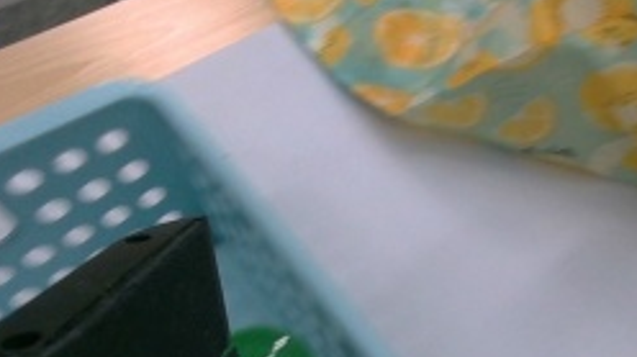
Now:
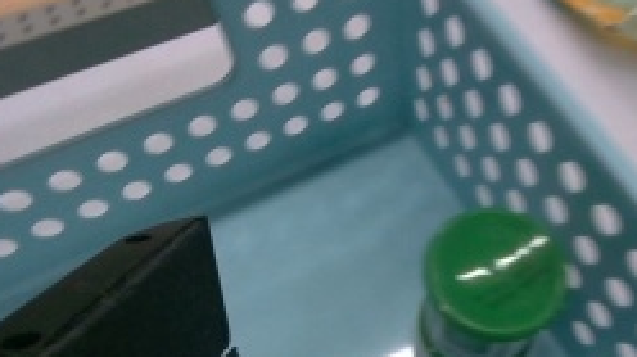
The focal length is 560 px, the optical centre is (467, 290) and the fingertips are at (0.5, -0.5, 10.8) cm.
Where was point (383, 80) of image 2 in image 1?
[180, 205]
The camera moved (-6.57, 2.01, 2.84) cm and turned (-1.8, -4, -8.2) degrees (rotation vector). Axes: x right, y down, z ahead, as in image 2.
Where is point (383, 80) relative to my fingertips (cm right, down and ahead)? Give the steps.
In image 1: (180, 205)
Lens distortion: small
With the camera's turn undone = (180, 205) rotated by (1.8, 4, 8.2) degrees = (242, 154)
Shift in x = 242 - 383 = -141 px
Pixels from centre = 242 - 467 = -225 px
Depth = (focal length * move right - pixels from centre * move ahead) / shift = (560 * (-6.57) - (-225) * 2.84) / (-141) = (-3679.2 - (-639)) / (-141) = -3040.2 / (-141) = 21.6 cm
Right of the camera = (x - centre x) * depth / focal length = (383 - 467) * 21.6 / 560 = -3.2 cm
Down from the camera = (y - centre y) * depth / focal length = (80 - 290) * 21.6 / 560 = -8.1 cm
Offset = (right, down, depth) - fingertips = (-3.2, -8.1, 21.6) - (0.5, -0.5, 10.8) = (-3.7, -7.6, 10.8) cm
Is that point where the fingertips would close? no
